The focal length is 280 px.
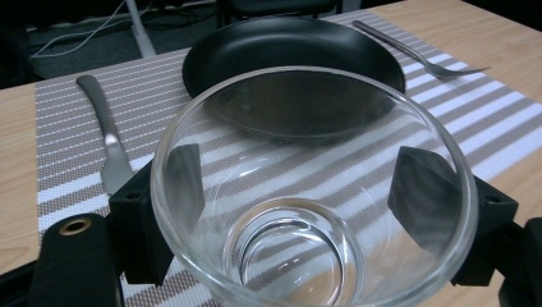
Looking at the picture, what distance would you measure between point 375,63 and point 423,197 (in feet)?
0.800

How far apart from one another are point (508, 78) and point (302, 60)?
23.7cm

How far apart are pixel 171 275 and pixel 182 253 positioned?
12.3 centimetres

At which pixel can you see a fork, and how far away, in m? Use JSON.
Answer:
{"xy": [437, 70], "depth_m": 0.318}

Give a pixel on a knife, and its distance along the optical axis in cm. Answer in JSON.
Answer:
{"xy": [105, 134], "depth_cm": 22.8}

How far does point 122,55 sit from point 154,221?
1692 millimetres

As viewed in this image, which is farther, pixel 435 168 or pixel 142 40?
pixel 142 40

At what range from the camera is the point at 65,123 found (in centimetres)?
24.7

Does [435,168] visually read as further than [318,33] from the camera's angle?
No

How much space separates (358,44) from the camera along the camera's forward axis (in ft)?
1.019

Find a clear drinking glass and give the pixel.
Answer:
(307, 210)

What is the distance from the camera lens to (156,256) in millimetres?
71

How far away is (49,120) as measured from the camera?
249 mm

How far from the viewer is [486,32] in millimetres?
391

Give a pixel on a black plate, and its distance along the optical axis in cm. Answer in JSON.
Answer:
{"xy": [288, 45], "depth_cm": 32.6}

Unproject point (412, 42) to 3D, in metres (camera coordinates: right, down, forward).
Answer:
(0.188, -0.148, 0.367)

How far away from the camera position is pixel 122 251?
0.069 m

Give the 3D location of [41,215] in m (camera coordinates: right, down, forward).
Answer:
(-0.157, 0.042, 0.188)

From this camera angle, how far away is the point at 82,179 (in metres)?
0.208

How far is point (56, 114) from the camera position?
255mm
